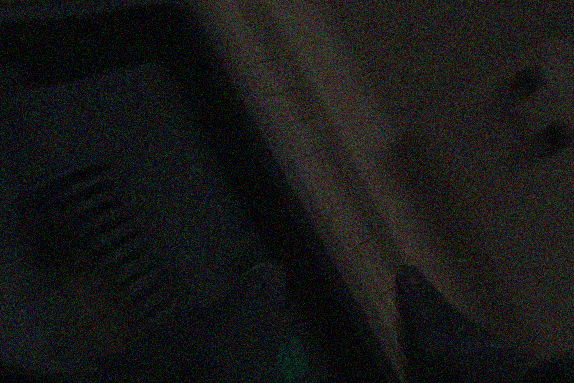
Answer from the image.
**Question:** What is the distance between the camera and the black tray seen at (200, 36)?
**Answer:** roughly 26.6 cm

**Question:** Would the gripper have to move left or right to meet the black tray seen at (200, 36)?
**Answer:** left

